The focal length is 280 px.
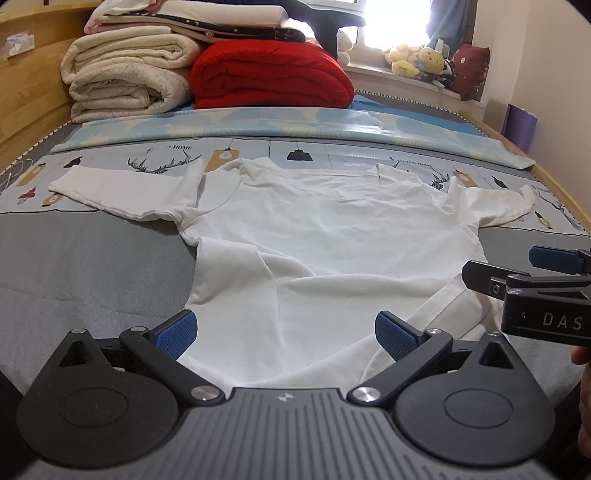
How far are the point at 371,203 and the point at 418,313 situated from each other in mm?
249

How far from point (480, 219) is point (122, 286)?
61.7 cm

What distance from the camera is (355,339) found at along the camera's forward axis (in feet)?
0.893

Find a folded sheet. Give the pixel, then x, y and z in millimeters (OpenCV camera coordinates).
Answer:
(296, 129), at (21, -315, 692)

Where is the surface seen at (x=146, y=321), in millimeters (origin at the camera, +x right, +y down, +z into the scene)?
(-159, 84, 273)

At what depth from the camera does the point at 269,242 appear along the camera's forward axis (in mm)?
376

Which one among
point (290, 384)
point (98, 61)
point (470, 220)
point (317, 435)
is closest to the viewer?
point (317, 435)

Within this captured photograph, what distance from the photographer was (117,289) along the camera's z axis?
299 mm

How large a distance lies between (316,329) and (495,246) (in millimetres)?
398

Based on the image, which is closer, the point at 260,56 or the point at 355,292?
the point at 355,292

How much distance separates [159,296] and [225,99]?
80.6cm

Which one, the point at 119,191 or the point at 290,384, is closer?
the point at 290,384

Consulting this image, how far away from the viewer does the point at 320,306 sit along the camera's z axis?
30.1cm

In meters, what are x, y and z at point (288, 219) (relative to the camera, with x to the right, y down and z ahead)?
(0.000, -0.043, 0.418)

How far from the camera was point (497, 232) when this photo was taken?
447 millimetres

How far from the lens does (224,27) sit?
74.5 centimetres

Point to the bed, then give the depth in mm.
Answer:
(74, 266), 317 mm

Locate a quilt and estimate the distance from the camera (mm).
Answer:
(270,74), 790 mm

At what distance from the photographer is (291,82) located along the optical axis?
32.41 inches

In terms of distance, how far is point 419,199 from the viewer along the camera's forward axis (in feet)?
1.589

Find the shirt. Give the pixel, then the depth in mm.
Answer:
[332, 251], 372 mm
